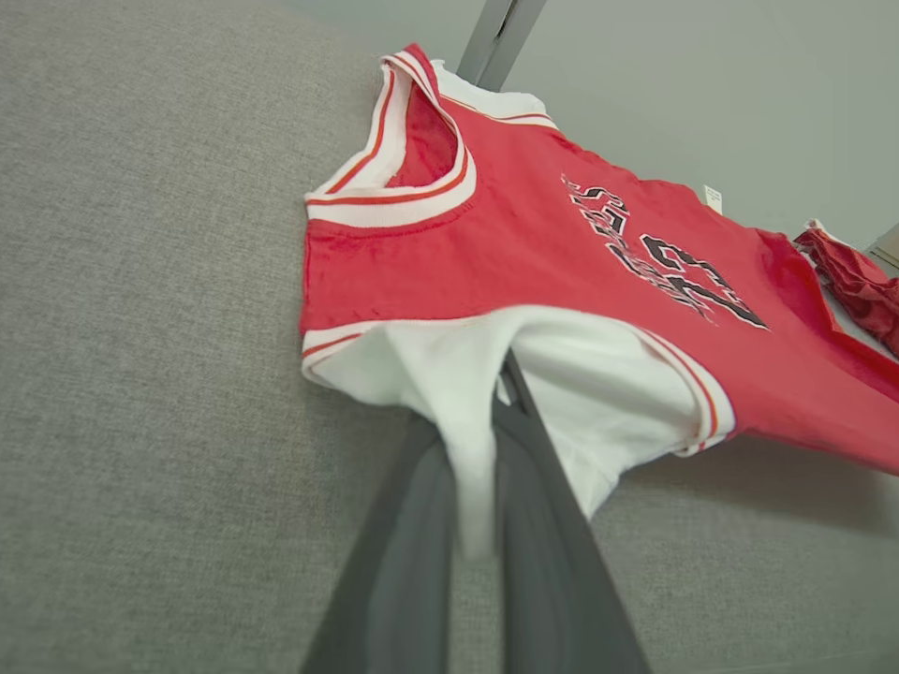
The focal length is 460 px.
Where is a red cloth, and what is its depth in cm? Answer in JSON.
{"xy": [870, 293], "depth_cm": 46.3}
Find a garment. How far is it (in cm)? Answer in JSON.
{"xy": [495, 244], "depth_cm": 23.2}
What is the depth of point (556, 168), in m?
0.336
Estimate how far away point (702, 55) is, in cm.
72.0
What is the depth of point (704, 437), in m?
0.145
